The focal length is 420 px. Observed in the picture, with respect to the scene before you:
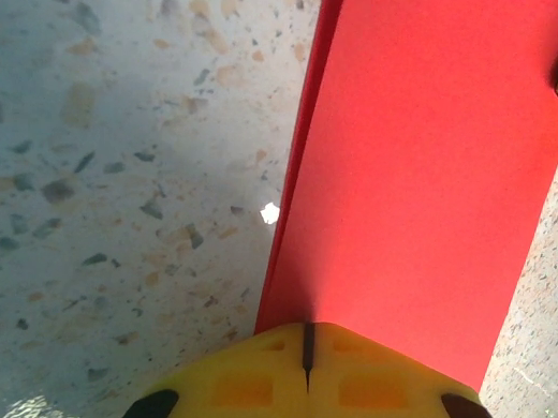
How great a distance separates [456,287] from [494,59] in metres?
0.068

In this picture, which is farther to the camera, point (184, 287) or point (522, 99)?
point (522, 99)

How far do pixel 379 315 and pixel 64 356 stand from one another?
72 mm

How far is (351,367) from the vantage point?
0.231 ft

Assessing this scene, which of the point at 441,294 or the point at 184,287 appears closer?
the point at 184,287

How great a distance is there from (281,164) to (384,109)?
0.023 m

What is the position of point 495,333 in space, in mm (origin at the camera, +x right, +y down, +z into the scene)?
(84, 49, 159)

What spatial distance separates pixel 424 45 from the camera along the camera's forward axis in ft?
0.247

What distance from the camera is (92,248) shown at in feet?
0.198

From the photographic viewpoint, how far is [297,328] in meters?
0.085

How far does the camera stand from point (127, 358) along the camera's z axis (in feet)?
0.237

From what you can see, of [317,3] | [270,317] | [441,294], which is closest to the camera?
[317,3]

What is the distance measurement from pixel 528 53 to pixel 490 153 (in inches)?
0.99

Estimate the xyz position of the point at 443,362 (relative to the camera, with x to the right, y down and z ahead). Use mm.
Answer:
(57, 53, 143)

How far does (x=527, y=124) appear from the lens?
0.106 metres

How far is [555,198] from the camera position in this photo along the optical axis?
13.7 centimetres

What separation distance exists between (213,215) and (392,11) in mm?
46

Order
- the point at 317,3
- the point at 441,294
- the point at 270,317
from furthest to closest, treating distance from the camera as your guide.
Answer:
the point at 441,294 > the point at 270,317 > the point at 317,3

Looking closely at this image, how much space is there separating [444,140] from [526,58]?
0.030 m

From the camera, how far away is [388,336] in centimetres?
11.5

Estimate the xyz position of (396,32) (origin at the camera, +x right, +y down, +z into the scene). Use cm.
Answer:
(2.1, -3.1, 7.1)

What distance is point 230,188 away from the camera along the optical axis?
0.068 metres
